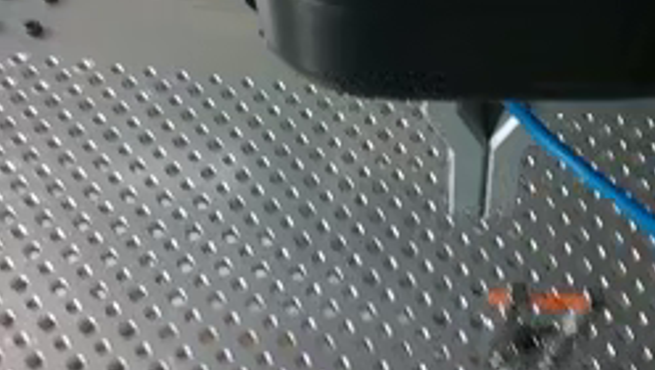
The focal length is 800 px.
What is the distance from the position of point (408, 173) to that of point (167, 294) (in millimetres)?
151

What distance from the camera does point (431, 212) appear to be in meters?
0.46

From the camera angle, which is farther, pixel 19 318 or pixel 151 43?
pixel 151 43

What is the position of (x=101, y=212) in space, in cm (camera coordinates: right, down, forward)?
(-12.4, 1.5, 46.6)

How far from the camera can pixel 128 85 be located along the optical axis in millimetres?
516

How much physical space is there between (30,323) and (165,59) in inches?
7.21

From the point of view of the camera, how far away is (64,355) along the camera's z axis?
418mm

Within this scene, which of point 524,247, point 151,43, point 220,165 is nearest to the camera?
point 524,247

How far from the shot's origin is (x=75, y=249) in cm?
45.2

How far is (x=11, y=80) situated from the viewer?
1.685 feet

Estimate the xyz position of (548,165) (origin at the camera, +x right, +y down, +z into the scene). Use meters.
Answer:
(0.135, -0.012, 0.481)

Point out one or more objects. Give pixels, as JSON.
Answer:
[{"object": "orange-tabbed fork clip", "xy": [534, 302]}]

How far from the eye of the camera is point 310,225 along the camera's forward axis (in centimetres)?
45.8

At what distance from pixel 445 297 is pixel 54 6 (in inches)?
12.58

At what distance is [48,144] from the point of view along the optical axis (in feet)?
1.60

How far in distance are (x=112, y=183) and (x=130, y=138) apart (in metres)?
0.03

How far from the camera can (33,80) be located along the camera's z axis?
1.684ft

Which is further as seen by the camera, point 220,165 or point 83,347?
point 220,165
